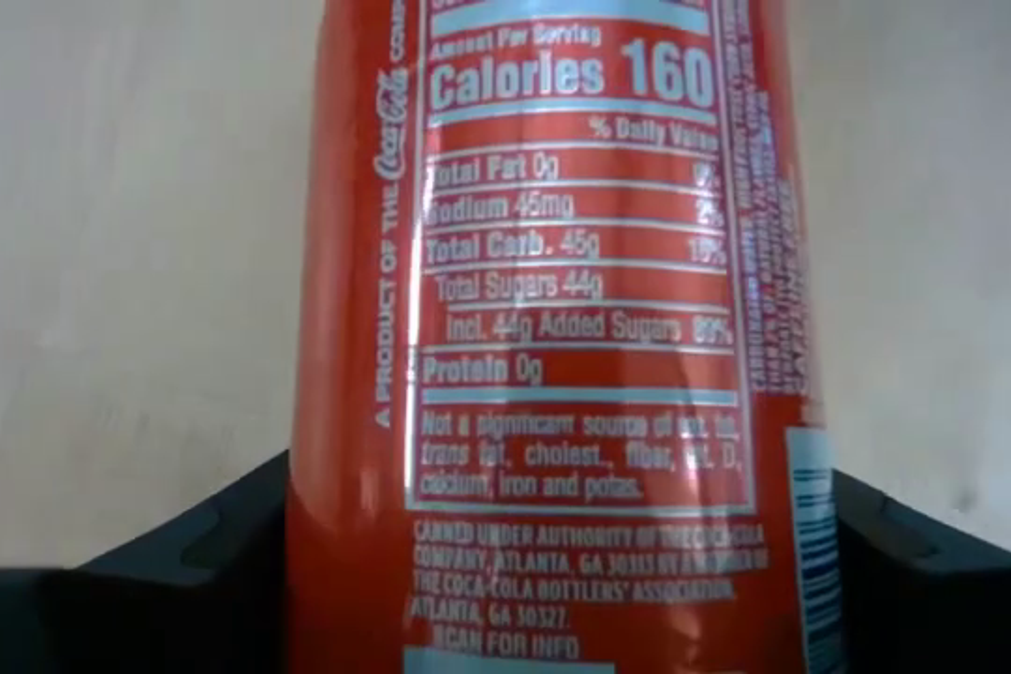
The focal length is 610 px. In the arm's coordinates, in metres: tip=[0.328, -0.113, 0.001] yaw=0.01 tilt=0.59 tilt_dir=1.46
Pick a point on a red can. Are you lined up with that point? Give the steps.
Red can: pixel (564, 517)
Spot straight below the gripper: (510, 449)
Error right in the picture ≈ -0.004 m
Error up in the picture ≈ -0.010 m
Picture right, in the arm's axes = (cos(yaw), sin(yaw)) = (cos(0.01), sin(0.01)) = (1.000, 0.010)
Picture up, in the arm's axes = (-sin(yaw), cos(yaw)) = (-0.010, 1.000)
Move = error right × picture right + error up × picture up = -0.004 × (1.000, 0.010) + (-0.010) × (-0.010, 1.000) = (-0.004, -0.010) m
Target = tip + move = (0.328, -0.113) + (-0.004, -0.010) = (0.324, -0.123) m
Distance to move = √((-0.004)² + (-0.010)²) = 0.011 m
Lined up (within 0.02 m)? 0.011 < 0.02, so yes
